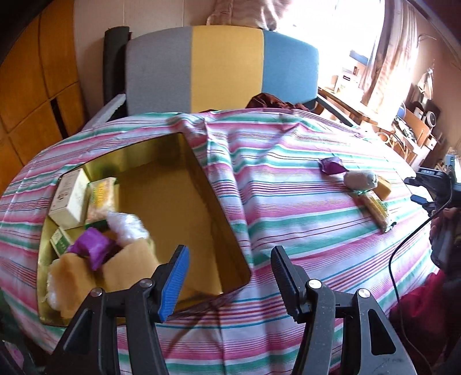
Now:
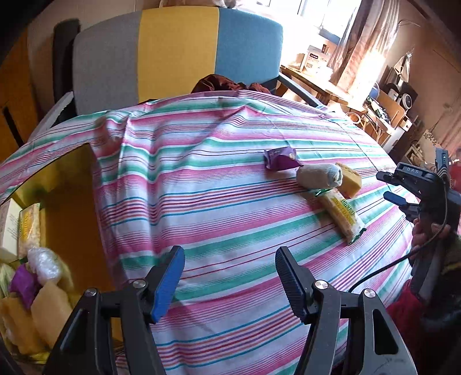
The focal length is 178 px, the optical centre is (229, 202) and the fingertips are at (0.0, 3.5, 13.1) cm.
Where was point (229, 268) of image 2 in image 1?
[306, 237]
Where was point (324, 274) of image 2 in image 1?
[368, 251]
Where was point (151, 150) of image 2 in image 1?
[229, 149]
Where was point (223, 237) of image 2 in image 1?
[299, 215]
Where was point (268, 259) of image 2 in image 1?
[331, 234]
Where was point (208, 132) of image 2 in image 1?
[276, 141]
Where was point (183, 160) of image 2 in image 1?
[262, 159]
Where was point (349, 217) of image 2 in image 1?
[383, 212]
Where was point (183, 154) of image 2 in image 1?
[259, 154]
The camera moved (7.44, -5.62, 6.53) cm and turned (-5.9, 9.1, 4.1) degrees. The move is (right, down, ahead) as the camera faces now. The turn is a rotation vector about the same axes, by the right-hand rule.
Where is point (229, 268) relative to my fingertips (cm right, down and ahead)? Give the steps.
Match in image 1: (306, 237)
Lens distortion: small
With the camera's turn undone = (306, 237) rotated by (5.9, -9.1, -4.1) degrees = (275, 213)
Parallax in y = 213 - 268 = -55 px
Pixels from centre = 213 - 202 = 11 px
Depth = (focal length * move down - pixels from centre * move ahead) / parallax = (178 * (-5.62) - 11 * 6.53) / (-55) = (-1000.36 - 71.83) / (-55) = -1072.19 / (-55) = 19.5 cm
Right of the camera ~ 0.1 cm
Down from the camera ~ 7.7 cm
From the fingertips = (right, down, depth) - fingertips = (0.1, 7.7, 19.5) - (0.0, 3.5, 13.1) = (0.1, 4.2, 6.4) cm
Between the fingers? no
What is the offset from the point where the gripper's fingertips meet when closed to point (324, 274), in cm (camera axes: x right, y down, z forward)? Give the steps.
Match in image 1: (368, 251)
Lens distortion: large, but it mostly cancels out here
With the camera's turn undone = (368, 251) rotated by (5.9, -9.1, -4.1) degrees = (327, 220)
Parallax in y = 220 - 274 = -54 px
Pixels from centre = 220 - 202 = 18 px
Depth = (focal length * move down - pixels from centre * move ahead) / parallax = (178 * (-5.62) - 18 * 6.53) / (-54) = (-1000.36 - 117.54) / (-54) = -1117.9 / (-54) = 20.7 cm
Right of the camera ~ 13.3 cm
Down from the camera ~ 10.1 cm
From the fingertips = (right, down, depth) - fingertips = (13.3, 10.1, 20.7) - (0.0, 3.5, 13.1) = (13.3, 6.6, 7.6) cm
Between the fingers? no
